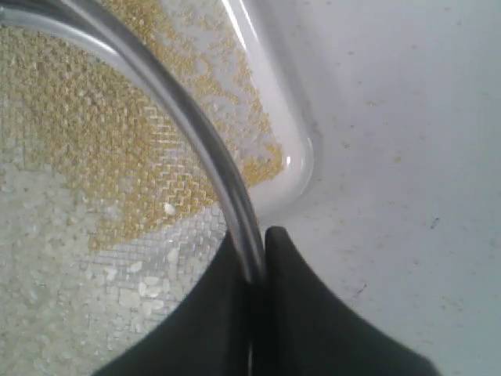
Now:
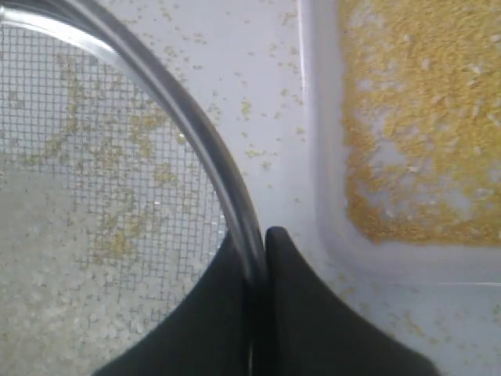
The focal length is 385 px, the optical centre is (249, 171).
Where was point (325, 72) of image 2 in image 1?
out of view
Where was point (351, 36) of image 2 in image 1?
out of view
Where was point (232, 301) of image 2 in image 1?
on the gripper
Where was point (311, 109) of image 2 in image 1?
out of view
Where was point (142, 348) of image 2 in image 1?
on the gripper
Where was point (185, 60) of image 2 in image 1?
out of view
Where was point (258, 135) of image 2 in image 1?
out of view
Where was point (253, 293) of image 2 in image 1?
on the gripper
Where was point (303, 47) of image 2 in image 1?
out of view
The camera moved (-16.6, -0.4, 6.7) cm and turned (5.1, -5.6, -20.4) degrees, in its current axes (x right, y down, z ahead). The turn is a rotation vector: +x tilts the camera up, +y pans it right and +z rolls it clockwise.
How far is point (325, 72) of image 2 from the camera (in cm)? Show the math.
Match in image 1: out of view, so can't triangulate
Estimated depth ≈ 18.8 cm
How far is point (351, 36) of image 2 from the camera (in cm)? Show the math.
Match in image 1: out of view, so can't triangulate
Estimated depth ≈ 19.0 cm
